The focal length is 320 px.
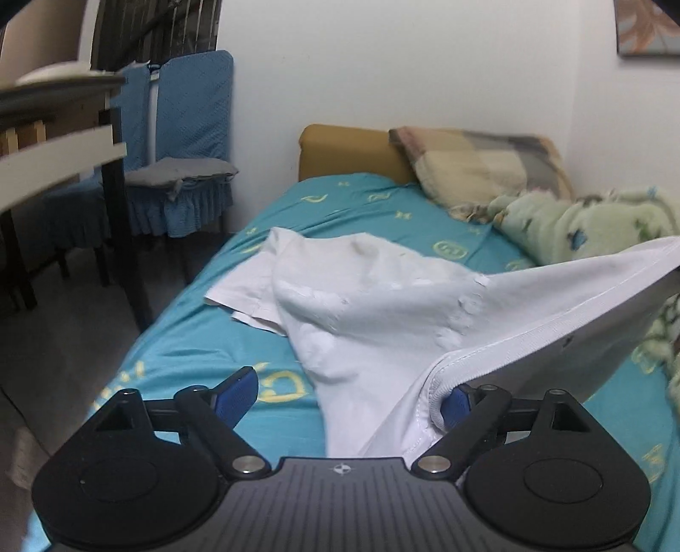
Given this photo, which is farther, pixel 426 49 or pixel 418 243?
pixel 426 49

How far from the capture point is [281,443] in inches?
9.22

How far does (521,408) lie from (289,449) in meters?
0.196

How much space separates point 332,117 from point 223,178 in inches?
19.15

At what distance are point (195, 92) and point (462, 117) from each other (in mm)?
1101

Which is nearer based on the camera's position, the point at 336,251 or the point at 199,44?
the point at 336,251

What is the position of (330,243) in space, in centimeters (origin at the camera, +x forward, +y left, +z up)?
(53.8, 2.2, 8.9)

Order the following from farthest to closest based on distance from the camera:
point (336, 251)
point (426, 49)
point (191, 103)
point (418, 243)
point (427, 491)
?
point (191, 103)
point (426, 49)
point (418, 243)
point (336, 251)
point (427, 491)

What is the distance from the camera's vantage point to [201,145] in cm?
113.4

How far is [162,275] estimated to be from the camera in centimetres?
119.4

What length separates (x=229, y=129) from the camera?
114.8cm

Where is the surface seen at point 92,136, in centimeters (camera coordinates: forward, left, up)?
(45.1, 53.5, 33.9)

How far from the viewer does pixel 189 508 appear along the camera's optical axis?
0.042m

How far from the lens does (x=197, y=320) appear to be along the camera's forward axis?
0.353 m

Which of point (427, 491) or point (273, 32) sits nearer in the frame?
point (427, 491)

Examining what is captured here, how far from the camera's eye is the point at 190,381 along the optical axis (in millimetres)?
275

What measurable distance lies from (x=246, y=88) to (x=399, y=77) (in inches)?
24.54

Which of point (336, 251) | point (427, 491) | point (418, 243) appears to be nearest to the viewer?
point (427, 491)

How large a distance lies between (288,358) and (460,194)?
76.5 cm

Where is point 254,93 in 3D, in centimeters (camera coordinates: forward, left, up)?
(107.5, 36.5, 83.1)

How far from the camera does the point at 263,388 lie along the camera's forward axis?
28.2 centimetres

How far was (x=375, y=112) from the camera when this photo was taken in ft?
3.531

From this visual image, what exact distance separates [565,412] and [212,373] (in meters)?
0.290
